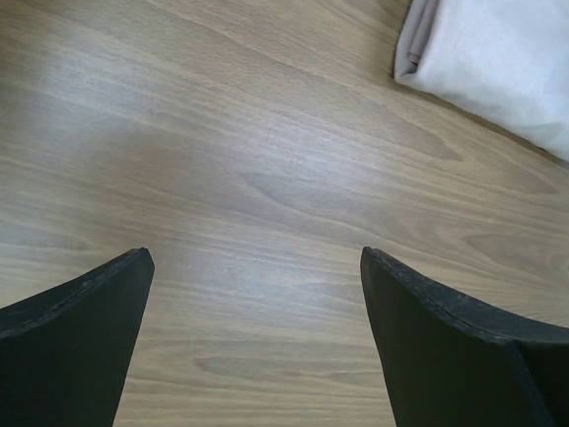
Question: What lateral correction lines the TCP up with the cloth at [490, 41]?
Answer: 168 millimeters to the right

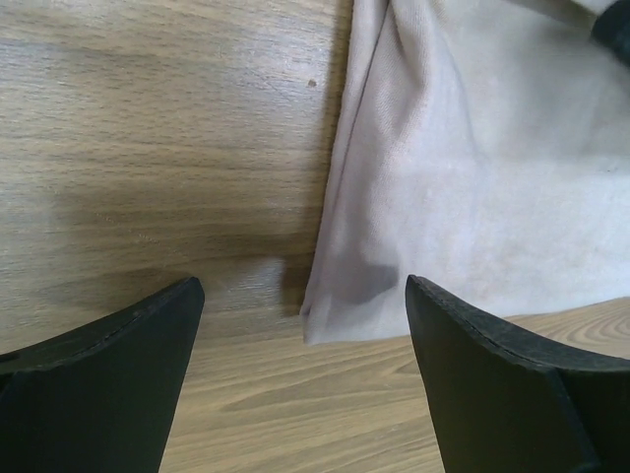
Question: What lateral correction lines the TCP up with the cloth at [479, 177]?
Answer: 81 millimeters to the right

